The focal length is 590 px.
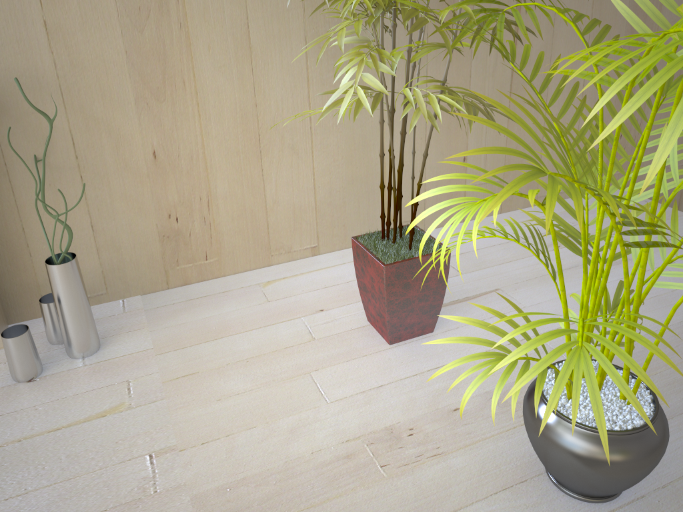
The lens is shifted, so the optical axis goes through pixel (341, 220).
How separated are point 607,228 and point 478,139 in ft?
3.95

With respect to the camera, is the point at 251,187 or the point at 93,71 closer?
the point at 93,71

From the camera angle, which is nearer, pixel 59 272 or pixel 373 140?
pixel 59 272

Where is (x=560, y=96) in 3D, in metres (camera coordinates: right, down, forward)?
(0.87, -0.50, 2.36)

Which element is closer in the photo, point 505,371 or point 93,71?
point 505,371

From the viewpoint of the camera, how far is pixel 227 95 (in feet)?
5.98

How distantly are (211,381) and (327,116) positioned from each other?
94 cm

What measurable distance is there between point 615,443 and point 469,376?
0.50 metres

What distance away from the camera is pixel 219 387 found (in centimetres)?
149

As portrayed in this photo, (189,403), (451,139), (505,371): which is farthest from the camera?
(451,139)

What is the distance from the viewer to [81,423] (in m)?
1.39

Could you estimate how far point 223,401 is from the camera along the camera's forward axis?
1.44 metres

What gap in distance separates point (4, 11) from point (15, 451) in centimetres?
108

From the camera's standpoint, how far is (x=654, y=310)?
173 cm

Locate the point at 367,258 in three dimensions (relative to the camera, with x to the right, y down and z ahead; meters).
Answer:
(0.07, 0.10, 1.58)

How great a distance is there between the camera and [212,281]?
2004mm

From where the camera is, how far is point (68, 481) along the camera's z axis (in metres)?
1.23

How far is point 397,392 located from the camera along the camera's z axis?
4.74 feet

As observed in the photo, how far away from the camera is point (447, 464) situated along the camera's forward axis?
4.04 feet

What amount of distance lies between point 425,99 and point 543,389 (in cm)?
124

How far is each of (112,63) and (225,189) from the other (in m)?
0.51

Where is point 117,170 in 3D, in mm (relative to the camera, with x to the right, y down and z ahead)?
(-670, -151, 1768)

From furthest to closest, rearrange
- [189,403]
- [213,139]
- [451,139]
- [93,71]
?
[451,139]
[213,139]
[93,71]
[189,403]
